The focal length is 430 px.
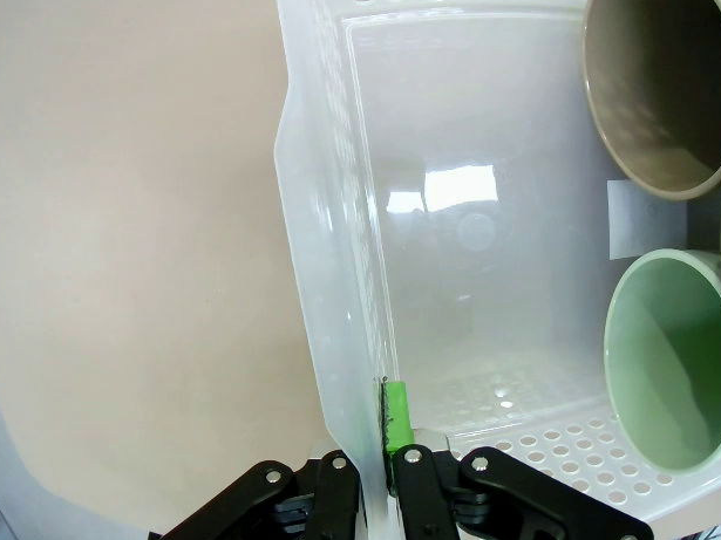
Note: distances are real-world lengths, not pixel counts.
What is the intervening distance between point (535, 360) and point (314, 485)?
16.7 cm

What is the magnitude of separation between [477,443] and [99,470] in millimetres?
320

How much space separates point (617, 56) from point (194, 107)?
0.706 feet

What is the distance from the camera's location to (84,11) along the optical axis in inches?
8.27

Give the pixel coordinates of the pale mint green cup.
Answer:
(673,359)

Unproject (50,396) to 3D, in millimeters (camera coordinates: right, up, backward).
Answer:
(-271, -109, -290)

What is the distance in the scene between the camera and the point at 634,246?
202 mm

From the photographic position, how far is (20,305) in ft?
0.902

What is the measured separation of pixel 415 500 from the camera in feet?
0.271

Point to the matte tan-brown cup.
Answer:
(661, 89)

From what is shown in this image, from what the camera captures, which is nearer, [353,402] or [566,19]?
[353,402]

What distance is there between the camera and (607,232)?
0.665 ft

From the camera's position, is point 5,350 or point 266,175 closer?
point 266,175

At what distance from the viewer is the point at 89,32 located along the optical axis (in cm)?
21.3

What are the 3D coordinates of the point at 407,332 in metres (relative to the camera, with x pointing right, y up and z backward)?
(0.025, -0.032, -0.220)

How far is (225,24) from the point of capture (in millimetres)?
199

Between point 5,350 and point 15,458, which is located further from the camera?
point 15,458

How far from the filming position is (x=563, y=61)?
0.185 meters
